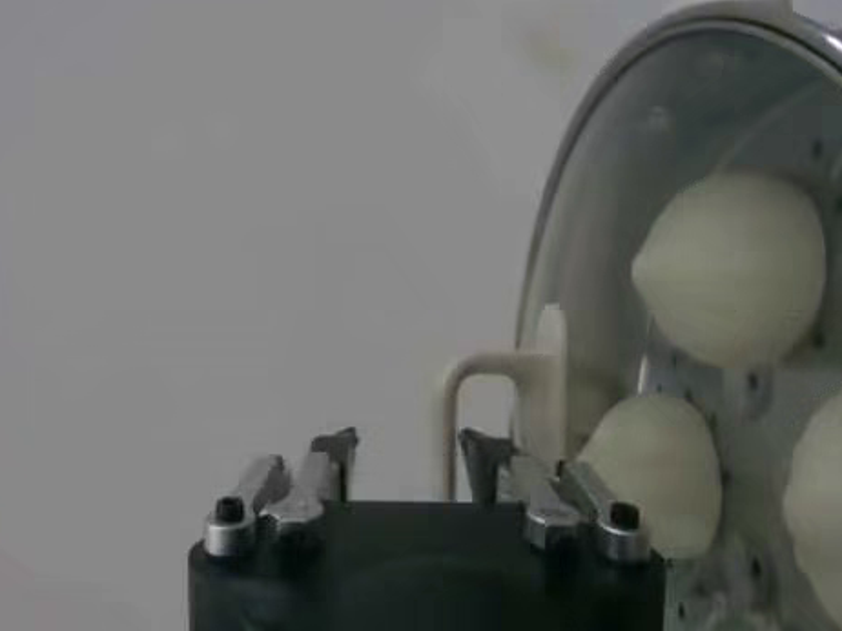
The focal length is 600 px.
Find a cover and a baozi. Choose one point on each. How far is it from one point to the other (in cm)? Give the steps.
Cover: at (604, 216), depth ~ 27.8 cm
Baozi: at (733, 267), depth ~ 22.2 cm
Difference in the image plane ~ 3.9 cm
Depth difference = 27.8 - 22.2 = 5.6 cm
Distance = sqrt(difference in the image plane**2 + depth difference**2) = sqrt(3.9**2 + 5.6**2) = 6.8 cm
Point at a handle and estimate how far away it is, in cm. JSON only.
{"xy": [492, 407], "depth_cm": 52.4}
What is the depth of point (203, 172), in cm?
53.0
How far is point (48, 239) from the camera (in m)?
0.519
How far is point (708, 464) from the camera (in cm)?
24.9
